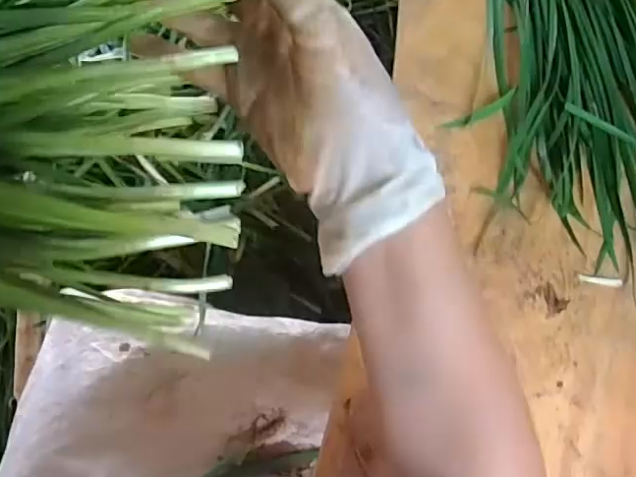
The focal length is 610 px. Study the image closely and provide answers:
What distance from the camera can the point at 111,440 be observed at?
40.0 cm

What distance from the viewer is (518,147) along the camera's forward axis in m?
0.480

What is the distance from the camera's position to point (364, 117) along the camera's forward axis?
23.5cm

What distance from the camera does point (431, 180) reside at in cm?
25.0

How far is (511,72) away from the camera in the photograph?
1.683 feet

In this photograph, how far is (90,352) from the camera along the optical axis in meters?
0.423

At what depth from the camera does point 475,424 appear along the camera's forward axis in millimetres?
259
